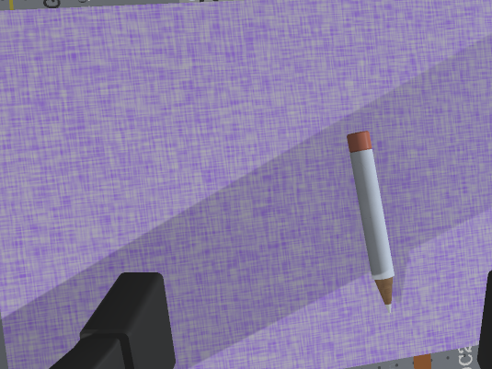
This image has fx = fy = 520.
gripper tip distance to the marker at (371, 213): 10.3 in
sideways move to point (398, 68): Right by 2.2 in
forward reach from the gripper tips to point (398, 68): 12.0 in
